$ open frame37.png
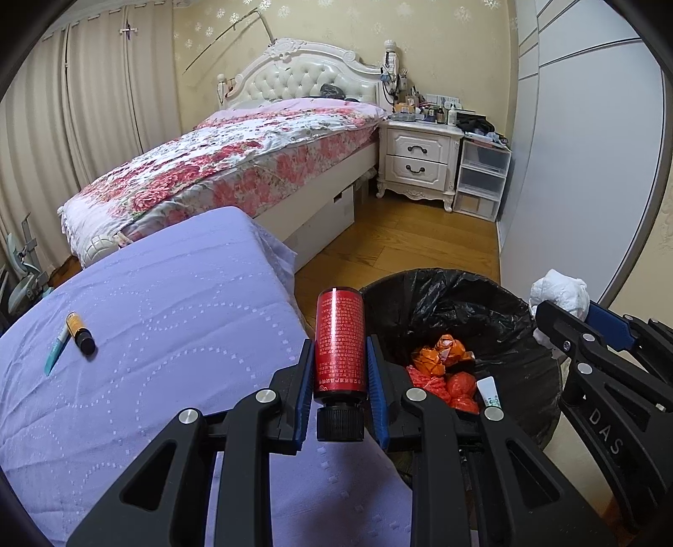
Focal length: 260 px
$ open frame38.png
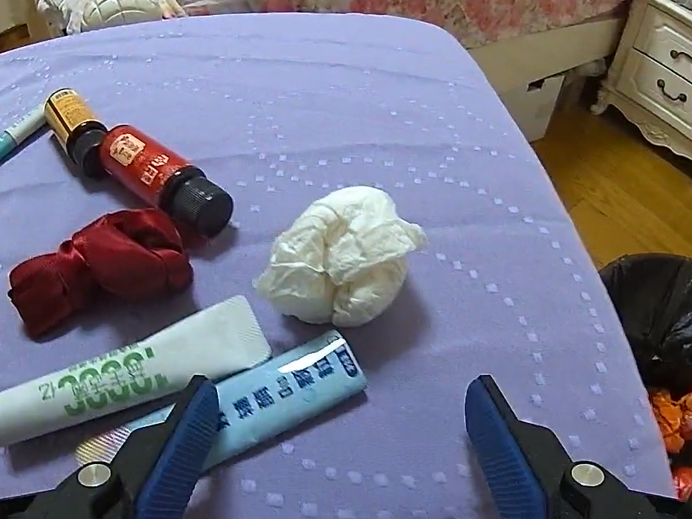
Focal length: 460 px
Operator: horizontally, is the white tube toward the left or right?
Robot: left
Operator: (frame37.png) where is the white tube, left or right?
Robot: right
